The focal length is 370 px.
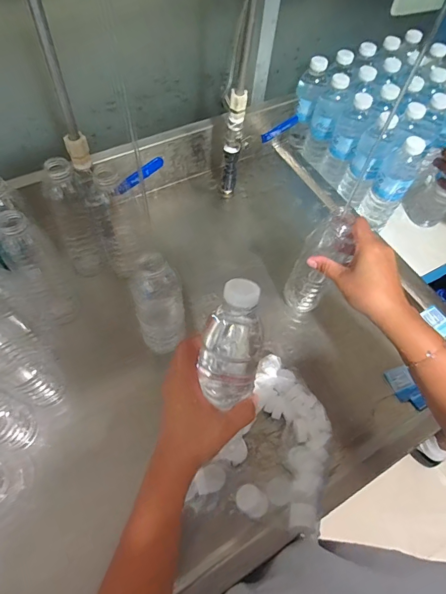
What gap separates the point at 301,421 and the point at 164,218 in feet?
1.457

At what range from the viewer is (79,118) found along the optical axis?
638 millimetres

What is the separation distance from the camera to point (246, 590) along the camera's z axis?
1.334ft

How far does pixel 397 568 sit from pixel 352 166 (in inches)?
24.32

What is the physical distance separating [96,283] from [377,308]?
16.27 inches

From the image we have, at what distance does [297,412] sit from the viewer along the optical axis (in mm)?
505

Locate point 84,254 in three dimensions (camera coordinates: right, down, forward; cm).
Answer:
(-21.5, -6.5, 57.9)

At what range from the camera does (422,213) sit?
0.747 meters

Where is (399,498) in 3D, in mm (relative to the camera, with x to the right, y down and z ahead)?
(622, 711, 1311)

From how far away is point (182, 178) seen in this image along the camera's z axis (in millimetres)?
725

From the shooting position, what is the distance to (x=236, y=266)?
25.23 inches

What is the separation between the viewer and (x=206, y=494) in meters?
0.459

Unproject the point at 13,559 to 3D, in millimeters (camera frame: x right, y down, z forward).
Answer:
(-246, 308, 437)

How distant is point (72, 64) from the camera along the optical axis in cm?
60.5

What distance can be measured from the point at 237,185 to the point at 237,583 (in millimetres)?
633

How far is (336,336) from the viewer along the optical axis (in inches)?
23.89

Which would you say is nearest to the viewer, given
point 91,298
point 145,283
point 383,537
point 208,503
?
point 145,283

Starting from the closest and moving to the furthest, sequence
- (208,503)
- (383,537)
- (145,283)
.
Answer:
1. (145,283)
2. (208,503)
3. (383,537)

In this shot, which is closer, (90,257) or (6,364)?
(6,364)

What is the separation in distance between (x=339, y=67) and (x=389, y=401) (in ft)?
2.019

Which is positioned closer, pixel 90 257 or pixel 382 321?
pixel 382 321

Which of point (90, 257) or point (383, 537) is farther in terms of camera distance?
point (383, 537)

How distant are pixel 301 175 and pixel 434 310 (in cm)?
36.9
